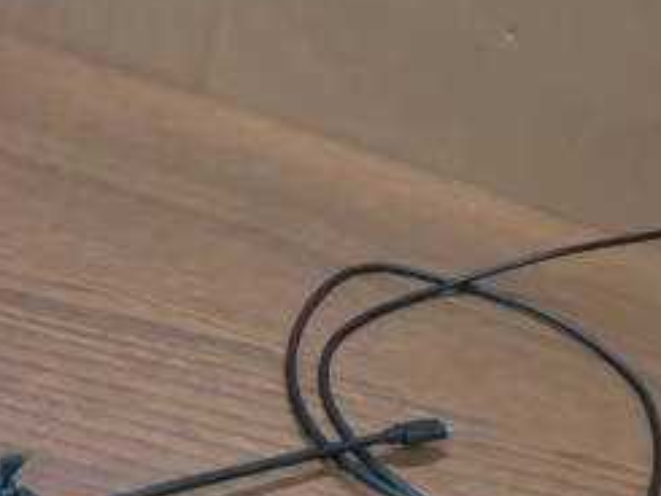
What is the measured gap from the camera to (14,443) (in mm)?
338

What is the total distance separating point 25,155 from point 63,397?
19.6 centimetres

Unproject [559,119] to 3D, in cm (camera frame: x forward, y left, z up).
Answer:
(60.2, -16.3, 9.1)

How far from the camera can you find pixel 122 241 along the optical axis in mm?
463

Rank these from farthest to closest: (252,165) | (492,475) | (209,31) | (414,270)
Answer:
(209,31) → (252,165) → (414,270) → (492,475)

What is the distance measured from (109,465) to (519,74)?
1.270 feet

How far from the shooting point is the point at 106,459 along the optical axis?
1.120 feet

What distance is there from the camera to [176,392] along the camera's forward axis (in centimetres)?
38.1

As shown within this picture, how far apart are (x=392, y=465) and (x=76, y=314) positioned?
15.4 centimetres

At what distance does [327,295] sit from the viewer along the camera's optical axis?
46.8cm

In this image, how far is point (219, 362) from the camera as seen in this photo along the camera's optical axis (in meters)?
0.403

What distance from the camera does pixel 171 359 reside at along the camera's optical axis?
1.299 feet

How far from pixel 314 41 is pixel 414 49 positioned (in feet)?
0.232

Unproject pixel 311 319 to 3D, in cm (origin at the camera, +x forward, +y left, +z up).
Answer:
(44.6, 0.8, -3.5)

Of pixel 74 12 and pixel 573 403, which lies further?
pixel 74 12

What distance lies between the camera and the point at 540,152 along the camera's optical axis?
615 millimetres

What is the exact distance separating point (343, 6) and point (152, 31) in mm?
140

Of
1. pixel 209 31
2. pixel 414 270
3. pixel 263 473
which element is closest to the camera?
pixel 263 473

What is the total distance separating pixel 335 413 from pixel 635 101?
0.336 meters

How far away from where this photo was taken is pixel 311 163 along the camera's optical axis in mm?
596

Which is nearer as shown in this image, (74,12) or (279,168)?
(279,168)

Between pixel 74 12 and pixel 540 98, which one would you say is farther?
pixel 74 12

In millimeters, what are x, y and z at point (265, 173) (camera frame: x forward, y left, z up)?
(567, 39, 48)
